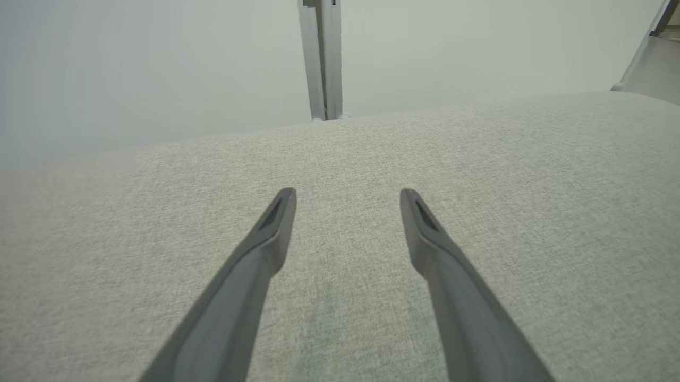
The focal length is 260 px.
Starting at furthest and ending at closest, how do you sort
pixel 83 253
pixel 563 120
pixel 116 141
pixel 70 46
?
pixel 116 141 → pixel 70 46 → pixel 563 120 → pixel 83 253

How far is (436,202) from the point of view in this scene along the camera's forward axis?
0.189 m

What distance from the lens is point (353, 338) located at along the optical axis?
0.400 feet

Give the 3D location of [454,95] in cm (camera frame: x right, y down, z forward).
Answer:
(29.4, -22.5, 66.2)

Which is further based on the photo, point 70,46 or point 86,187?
point 70,46

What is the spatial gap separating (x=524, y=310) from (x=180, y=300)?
181 millimetres

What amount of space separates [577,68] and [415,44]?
1.729 feet

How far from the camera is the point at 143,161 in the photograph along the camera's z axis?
259 millimetres

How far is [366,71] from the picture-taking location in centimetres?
58.0

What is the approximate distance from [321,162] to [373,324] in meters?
0.145

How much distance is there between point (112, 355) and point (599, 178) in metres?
0.348

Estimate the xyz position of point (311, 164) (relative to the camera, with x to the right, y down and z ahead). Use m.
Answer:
(-0.026, -0.016, 0.234)

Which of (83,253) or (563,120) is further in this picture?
(563,120)

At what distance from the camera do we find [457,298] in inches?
2.51

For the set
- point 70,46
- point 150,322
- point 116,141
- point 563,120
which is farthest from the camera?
point 116,141

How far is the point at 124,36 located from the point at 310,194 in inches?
19.81

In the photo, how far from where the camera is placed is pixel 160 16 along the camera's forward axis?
0.434 m

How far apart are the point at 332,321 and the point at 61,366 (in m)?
0.132

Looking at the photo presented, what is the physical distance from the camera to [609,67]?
0.733 meters

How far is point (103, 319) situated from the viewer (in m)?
0.131

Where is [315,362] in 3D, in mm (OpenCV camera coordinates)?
(-11, 81, 115)

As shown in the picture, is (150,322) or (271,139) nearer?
(150,322)

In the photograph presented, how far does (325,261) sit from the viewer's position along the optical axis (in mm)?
154
